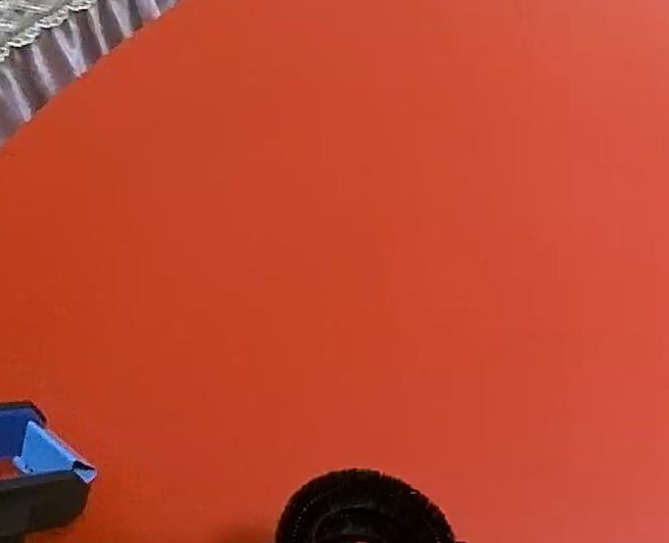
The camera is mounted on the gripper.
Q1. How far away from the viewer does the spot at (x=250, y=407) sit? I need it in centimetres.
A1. 19.1 centimetres

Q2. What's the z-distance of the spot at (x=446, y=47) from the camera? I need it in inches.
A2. 13.3 inches

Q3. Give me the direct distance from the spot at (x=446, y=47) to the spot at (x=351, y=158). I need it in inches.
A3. 4.6 inches

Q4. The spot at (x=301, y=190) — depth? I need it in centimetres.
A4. 26.0 centimetres

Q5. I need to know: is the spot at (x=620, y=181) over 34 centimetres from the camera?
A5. No

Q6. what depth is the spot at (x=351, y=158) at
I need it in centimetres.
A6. 27.1 centimetres

